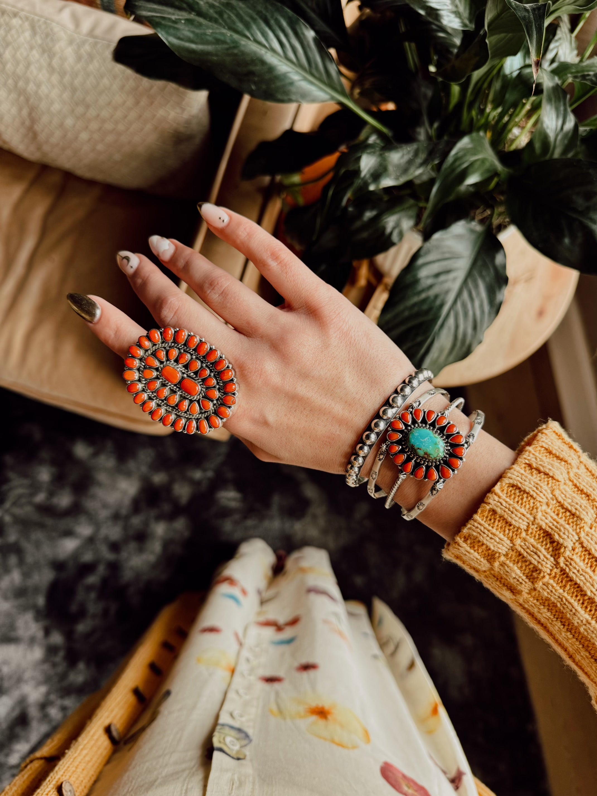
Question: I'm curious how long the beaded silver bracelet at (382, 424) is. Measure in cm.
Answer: It's about 6.2 centimetres long.

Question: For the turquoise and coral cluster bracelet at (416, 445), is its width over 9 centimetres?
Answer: No

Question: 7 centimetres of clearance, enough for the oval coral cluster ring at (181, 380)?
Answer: Yes

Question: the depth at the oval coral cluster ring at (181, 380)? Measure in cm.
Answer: About 28.0 centimetres.

